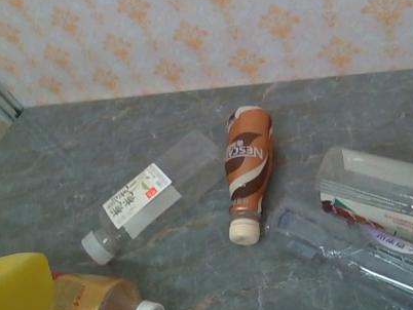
What's the range from the camera to the brown bottle @ (248, 167)? Round it.
about 0.45 m
What's the range from the camera to pixel (286, 200)? Round it.
about 0.40 m
What's the range from the camera to pixel (109, 228)? Round it.
about 0.49 m
What's the range from the camera to pixel (353, 128)? Round it.
about 0.49 m
What's the range from the camera to pixel (136, 267)? Round it.
about 0.49 m
